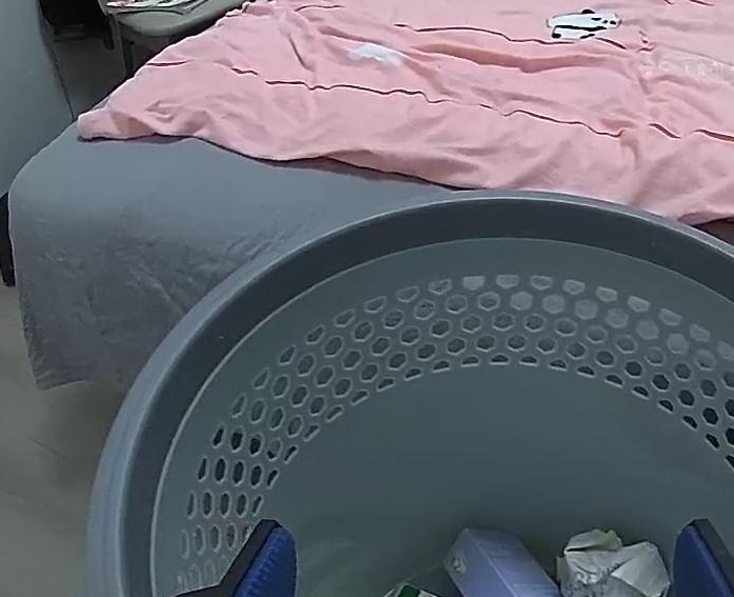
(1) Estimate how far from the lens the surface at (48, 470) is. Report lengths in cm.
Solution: 95.8 cm
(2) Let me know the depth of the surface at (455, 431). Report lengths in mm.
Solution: 321 mm
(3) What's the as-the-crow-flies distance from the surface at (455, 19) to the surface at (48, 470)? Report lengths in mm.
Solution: 909 mm
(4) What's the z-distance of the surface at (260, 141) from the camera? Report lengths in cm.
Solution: 62.2 cm
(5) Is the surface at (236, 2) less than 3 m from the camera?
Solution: yes
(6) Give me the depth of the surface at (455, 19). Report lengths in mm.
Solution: 769 mm
